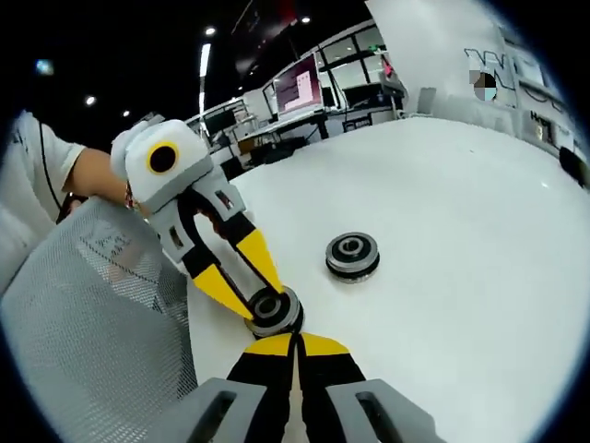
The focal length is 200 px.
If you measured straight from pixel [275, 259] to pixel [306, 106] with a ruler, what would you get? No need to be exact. 64 cm
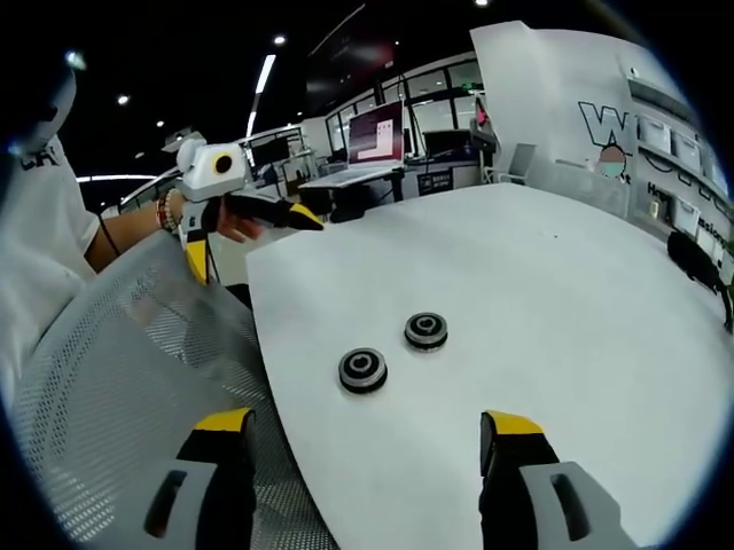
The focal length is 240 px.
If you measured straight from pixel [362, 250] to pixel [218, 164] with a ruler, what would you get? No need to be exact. 30 cm
